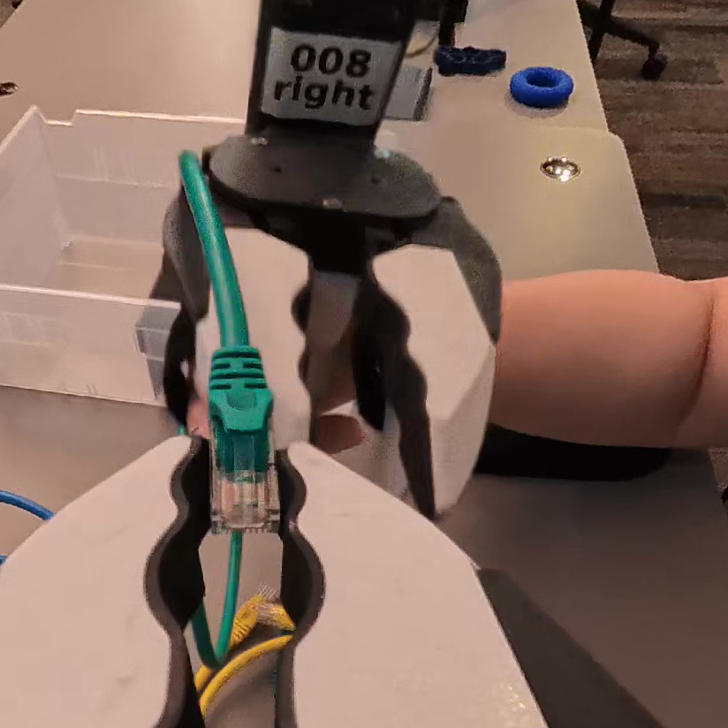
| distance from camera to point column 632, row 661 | 38.4 cm |
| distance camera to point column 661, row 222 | 198.9 cm |
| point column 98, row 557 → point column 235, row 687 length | 29.7 cm |
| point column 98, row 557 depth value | 8.9 cm |
